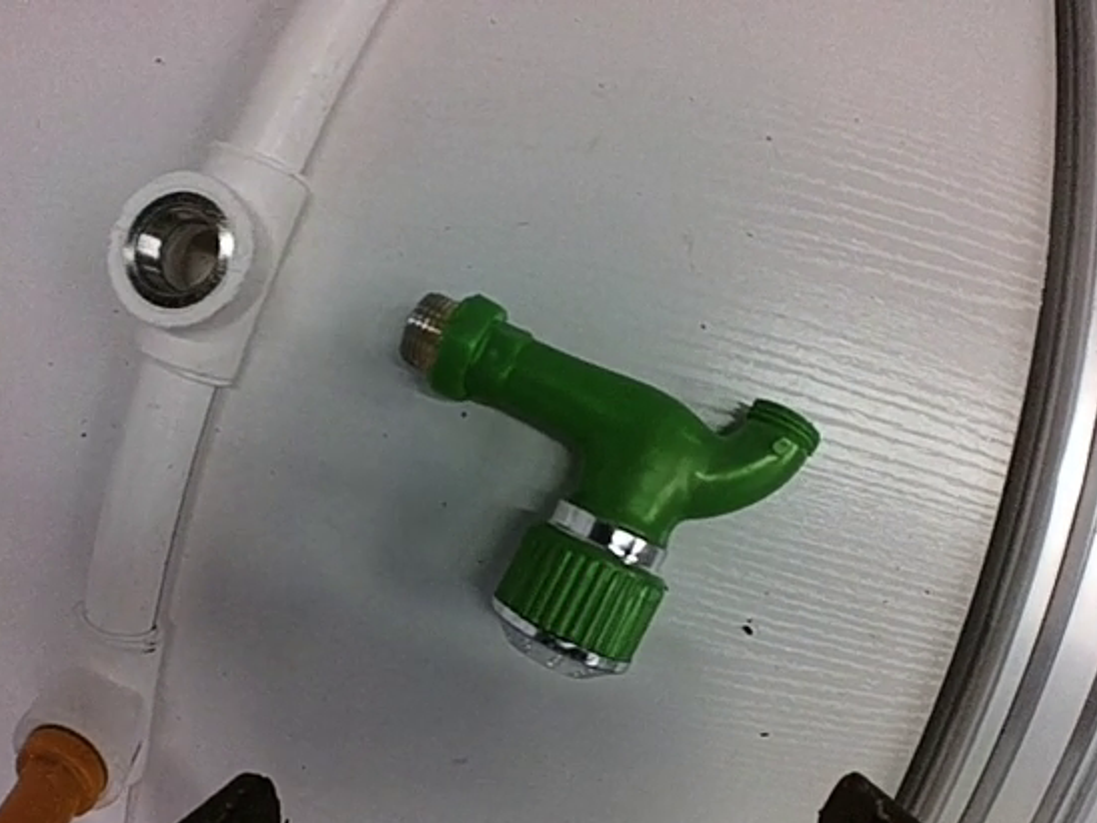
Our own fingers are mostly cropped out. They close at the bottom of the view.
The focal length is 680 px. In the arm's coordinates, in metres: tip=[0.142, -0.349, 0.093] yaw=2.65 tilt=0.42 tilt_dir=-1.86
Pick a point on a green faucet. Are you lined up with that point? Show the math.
Green faucet: pixel (581, 589)
Spot straight below the gripper: (583, 678)
Offset right in the picture ≈ -0.001 m
Offset up in the picture ≈ 0.022 m
Picture right, in the arm's axes = (cos(yaw), sin(yaw)) = (cos(2.65), sin(2.65)) = (-0.882, 0.472)
Picture up, in the arm's axes = (-sin(yaw), cos(yaw)) = (-0.472, -0.882)
Move = offset right × picture right + offset up × picture up = -0.001 × (-0.882, 0.472) + 0.022 × (-0.472, -0.882) = (-0.010, -0.020) m
Goal = tip + move = (0.142, -0.349) + (-0.010, -0.020) = (0.132, -0.369) m
Length of the move = √((-0.010)² + (-0.020)²) = 0.022 m
Lined up (within 0.02 m)? 0.022 ≥ 0.02, so no
